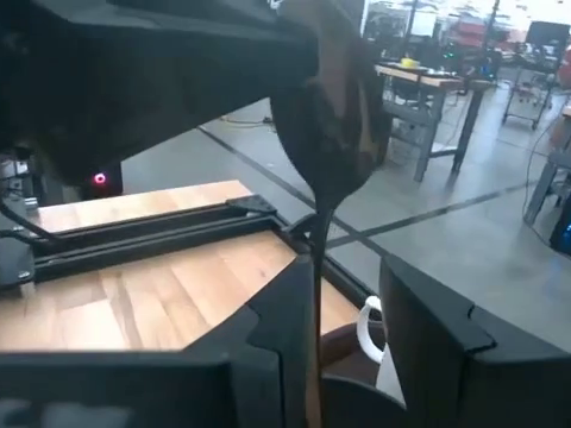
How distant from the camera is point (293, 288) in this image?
8.1 cm

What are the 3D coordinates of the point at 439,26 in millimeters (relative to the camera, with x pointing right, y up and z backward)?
(1666, 2025, -4012)

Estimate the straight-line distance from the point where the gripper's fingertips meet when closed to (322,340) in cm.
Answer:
28.8

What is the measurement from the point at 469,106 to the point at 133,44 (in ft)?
13.614

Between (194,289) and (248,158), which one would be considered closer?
(194,289)

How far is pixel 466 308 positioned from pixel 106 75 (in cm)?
11.0

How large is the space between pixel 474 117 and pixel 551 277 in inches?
77.56

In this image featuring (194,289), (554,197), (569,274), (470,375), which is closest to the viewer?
(470,375)

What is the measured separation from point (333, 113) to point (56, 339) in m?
0.383

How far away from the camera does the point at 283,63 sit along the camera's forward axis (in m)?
0.110

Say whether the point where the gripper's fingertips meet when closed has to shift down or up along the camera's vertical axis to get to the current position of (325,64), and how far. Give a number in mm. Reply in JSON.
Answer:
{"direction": "up", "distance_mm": 60}

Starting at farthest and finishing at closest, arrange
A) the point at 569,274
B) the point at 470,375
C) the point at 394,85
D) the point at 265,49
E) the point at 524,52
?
the point at 524,52, the point at 394,85, the point at 569,274, the point at 265,49, the point at 470,375

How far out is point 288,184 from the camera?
3.198 m

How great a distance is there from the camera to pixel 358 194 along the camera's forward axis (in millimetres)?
3157

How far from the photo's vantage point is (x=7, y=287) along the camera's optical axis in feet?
1.347

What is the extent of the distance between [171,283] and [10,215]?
0.184 meters

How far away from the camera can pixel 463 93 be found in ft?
12.221

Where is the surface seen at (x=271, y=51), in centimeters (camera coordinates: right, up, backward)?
(-0.4, 4.6, -10.8)

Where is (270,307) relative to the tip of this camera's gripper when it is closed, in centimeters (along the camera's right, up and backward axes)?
(-2.2, 0.1, 3.5)

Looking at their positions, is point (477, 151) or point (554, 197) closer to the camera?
point (554, 197)

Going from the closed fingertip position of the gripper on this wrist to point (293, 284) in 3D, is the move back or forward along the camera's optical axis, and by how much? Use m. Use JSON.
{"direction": "back", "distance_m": 0.025}

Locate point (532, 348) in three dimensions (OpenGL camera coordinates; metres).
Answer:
(0.038, -0.021, -0.056)

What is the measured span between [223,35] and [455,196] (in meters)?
3.544

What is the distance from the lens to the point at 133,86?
114mm

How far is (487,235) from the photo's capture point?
8.888 feet

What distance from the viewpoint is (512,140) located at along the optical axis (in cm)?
499.8

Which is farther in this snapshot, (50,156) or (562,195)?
(562,195)
